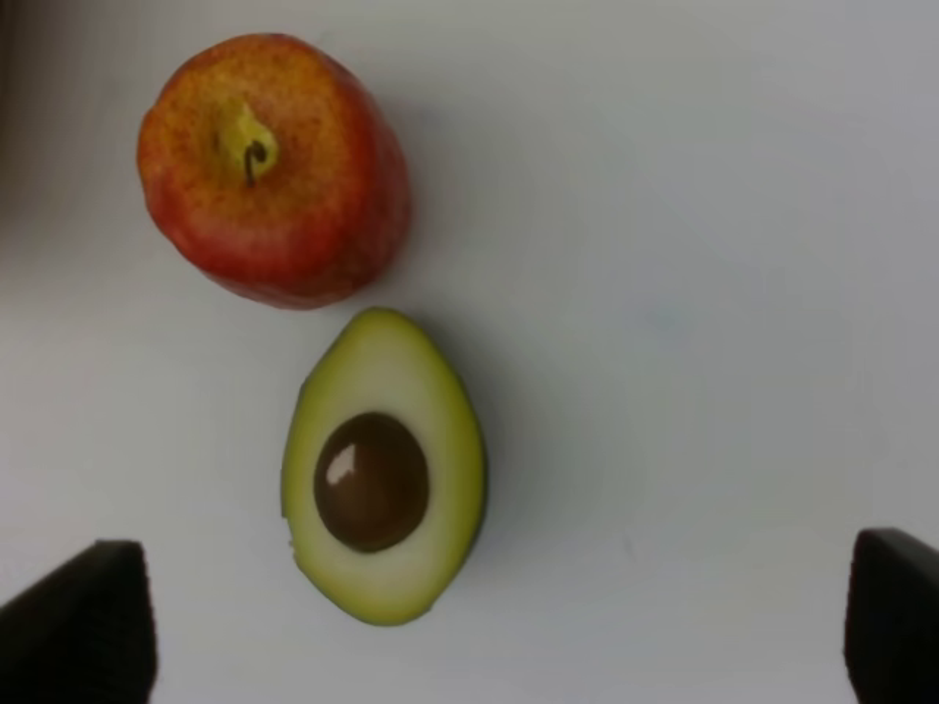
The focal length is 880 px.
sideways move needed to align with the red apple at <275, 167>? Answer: 2.3 in to the left
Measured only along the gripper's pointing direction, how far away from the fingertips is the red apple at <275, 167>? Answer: 5.9 in
